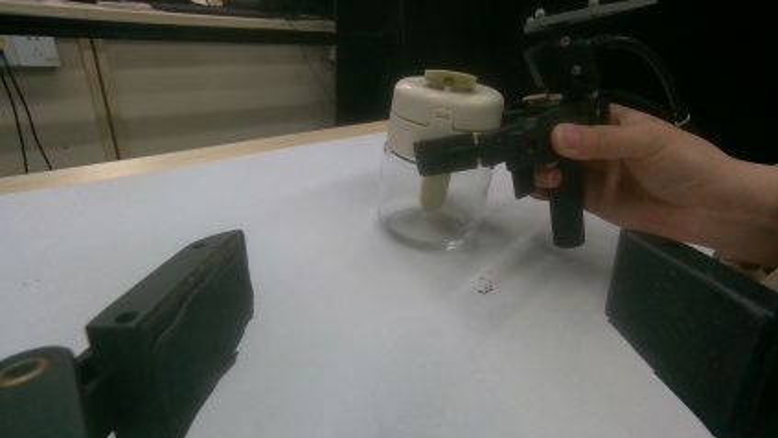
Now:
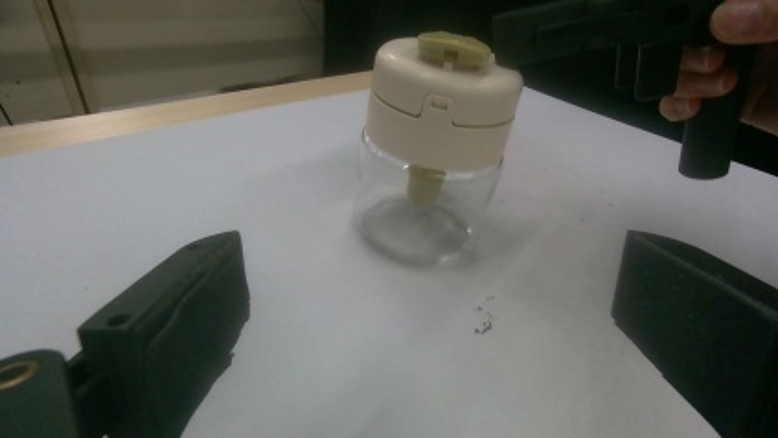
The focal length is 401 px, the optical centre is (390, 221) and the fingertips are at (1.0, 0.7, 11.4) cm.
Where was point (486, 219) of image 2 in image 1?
[486, 221]
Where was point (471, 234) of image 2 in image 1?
[473, 226]
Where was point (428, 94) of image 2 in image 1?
[434, 108]
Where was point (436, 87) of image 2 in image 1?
[440, 103]
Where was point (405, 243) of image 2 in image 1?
[420, 234]
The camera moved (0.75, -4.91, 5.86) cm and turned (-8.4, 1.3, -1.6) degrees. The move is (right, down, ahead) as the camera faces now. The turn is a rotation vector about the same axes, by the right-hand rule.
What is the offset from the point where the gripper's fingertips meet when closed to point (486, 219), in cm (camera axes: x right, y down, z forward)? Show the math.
Same point in image 1: (486, 221)
Lens distortion: small
Corrected for the turn = (486, 221) rotated by (8.4, -1.3, 1.6) degrees = (478, 165)
Parallax in y = 165 - 219 = -54 px
Pixels from centre = 165 - 221 = -56 px
Depth = (focal length * move down - pixels from centre * move ahead) / parallax = (401 * (-4.91) - (-56) * 5.86) / (-54) = (-1968.91 - (-328.16)) / (-54) = -1640.75 / (-54) = 30.4 cm
Right of the camera = (x - centre x) * depth / focal length = (486 - 390) * 30.4 / 401 = 7.3 cm
Down from the camera = (y - centre y) * depth / focal length = (219 - 221) * 30.4 / 401 = -0.2 cm
Offset = (right, down, depth) - fingertips = (7.3, -0.2, 30.4) - (1.0, 0.7, 11.4) = (6.3, -0.9, 19.0) cm
Between the fingers? no
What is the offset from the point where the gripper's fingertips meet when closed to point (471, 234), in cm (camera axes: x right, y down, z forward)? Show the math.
Same point in image 1: (473, 226)
Lens distortion: small
Corrected for the turn = (473, 226) rotated by (8.4, -1.3, 1.6) degrees = (465, 169)
Parallax in y = 169 - 234 = -65 px
Pixels from centre = 169 - 221 = -52 px
Depth = (focal length * move down - pixels from centre * move ahead) / parallax = (401 * (-4.91) - (-52) * 5.86) / (-65) = (-1968.91 - (-304.72)) / (-65) = -1664.19 / (-65) = 25.6 cm
Right of the camera = (x - centre x) * depth / focal length = (471 - 390) * 25.6 / 401 = 5.2 cm
Down from the camera = (y - centre y) * depth / focal length = (234 - 221) * 25.6 / 401 = 0.8 cm
Offset = (right, down, depth) - fingertips = (5.2, 0.8, 25.6) - (1.0, 0.7, 11.4) = (4.2, 0.1, 14.2) cm
Between the fingers? no
